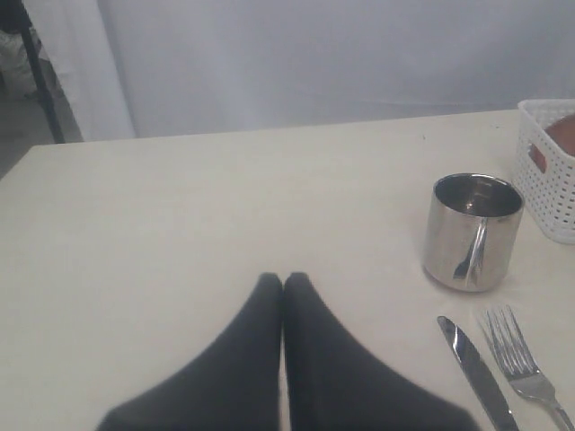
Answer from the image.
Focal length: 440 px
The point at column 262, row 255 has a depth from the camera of 43.3 centimeters.
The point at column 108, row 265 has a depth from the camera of 44.0 centimeters.
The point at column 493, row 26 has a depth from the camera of 74.4 centimeters.
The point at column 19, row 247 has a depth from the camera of 47.5 centimeters.
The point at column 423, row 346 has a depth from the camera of 33.2 centimeters.
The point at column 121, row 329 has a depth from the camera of 37.0 centimeters.
